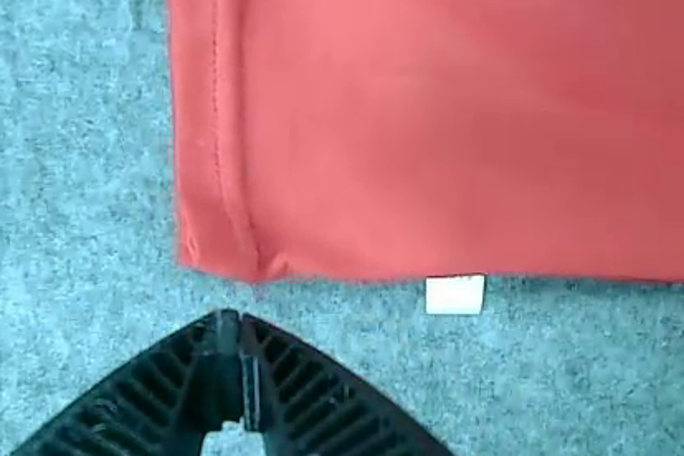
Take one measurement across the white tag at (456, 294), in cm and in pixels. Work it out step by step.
True size: about 1.6 cm
Endpoints: (425, 294), (484, 294)
Size in pixels = 484 - 425 = 59 px
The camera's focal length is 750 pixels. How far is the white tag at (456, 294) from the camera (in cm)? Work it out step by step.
Depth = focal length * true size / size in pixels = 750 * 1.6 / 59 = 20.3 cm
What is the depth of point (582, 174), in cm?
19.2
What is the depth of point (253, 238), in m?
0.196
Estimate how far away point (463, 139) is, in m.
0.192
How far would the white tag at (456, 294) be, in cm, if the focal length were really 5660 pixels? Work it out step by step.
Depth = focal length * true size / size in pixels = 5660 * 1.6 / 59 = 153.5 cm
